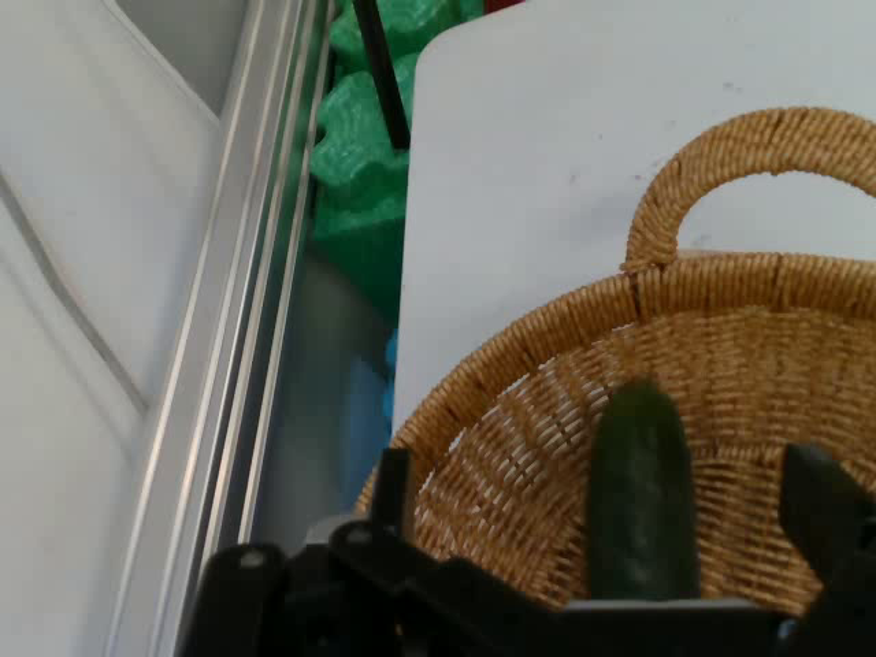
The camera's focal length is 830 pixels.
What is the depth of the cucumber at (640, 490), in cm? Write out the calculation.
Real size ≈ 3.7 cm
Edges: (589, 492), (693, 489)
Apparent size = √((693 − 589)² + (492 − 489)²) = 104 px
Distance = focal length × real size / apparent size = 830 × 3.7 / 104 = 29.5 cm
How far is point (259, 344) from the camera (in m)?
0.543
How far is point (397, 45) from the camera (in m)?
0.691
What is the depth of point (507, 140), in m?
0.498
